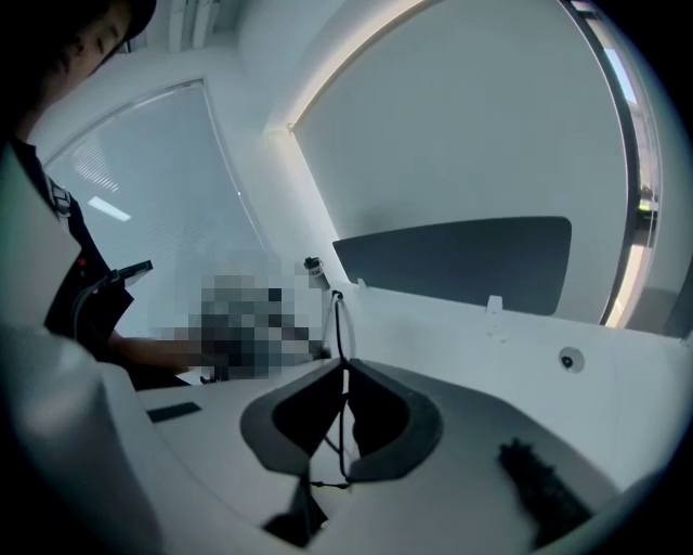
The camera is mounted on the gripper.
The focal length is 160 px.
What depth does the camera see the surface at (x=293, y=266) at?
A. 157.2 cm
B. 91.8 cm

B

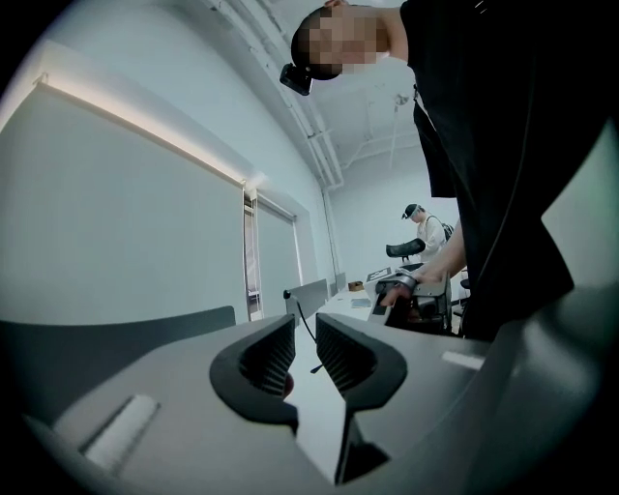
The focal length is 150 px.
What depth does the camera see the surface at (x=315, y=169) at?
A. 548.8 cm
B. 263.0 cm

B

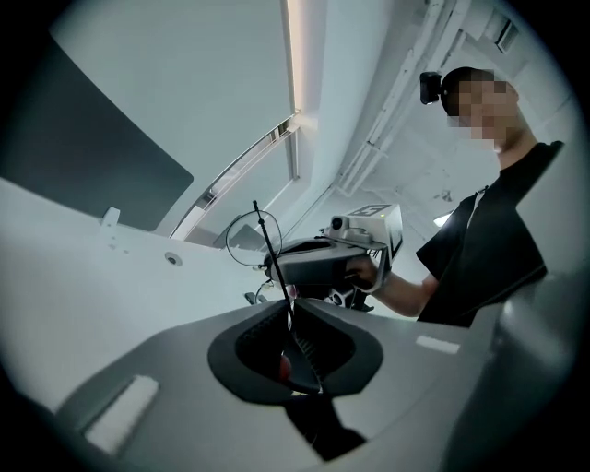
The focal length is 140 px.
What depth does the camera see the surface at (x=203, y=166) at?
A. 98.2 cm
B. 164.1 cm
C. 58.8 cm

C

